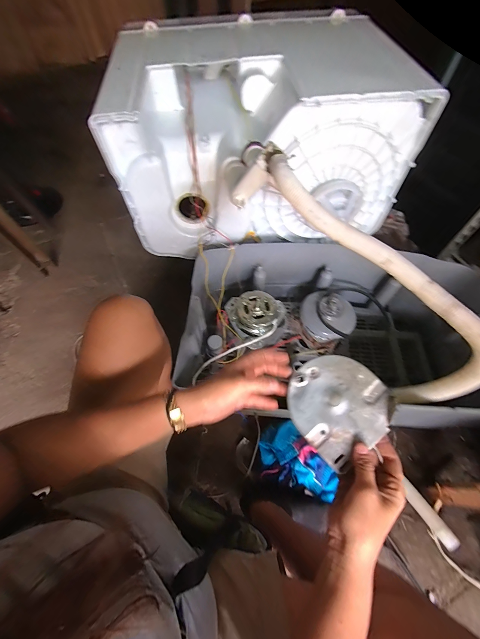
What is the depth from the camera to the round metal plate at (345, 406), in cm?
37.1
